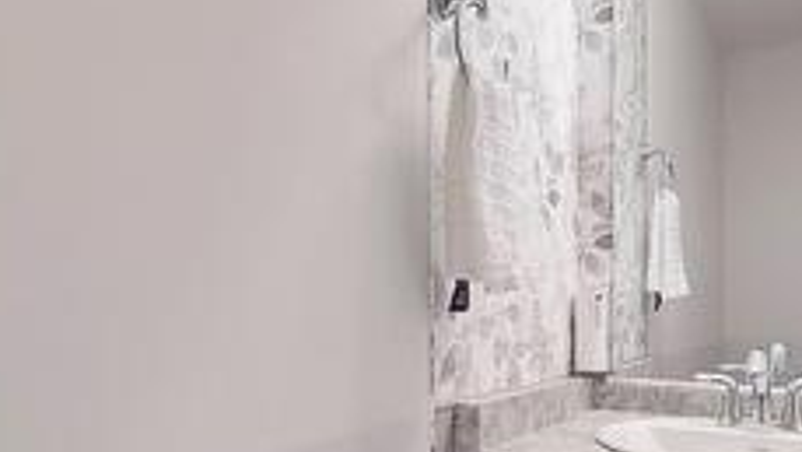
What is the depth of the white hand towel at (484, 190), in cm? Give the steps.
Endpoints: (470, 65), (469, 281)
Real size ~ 34.8 cm
Apparent size = sqrt((470 - 469)**2 + (281 - 65)**2) = 216 px
Focal length ~ 800 px
Distance = focal length * real size / apparent size = 800 * 34.8 / 216 = 128.9 cm
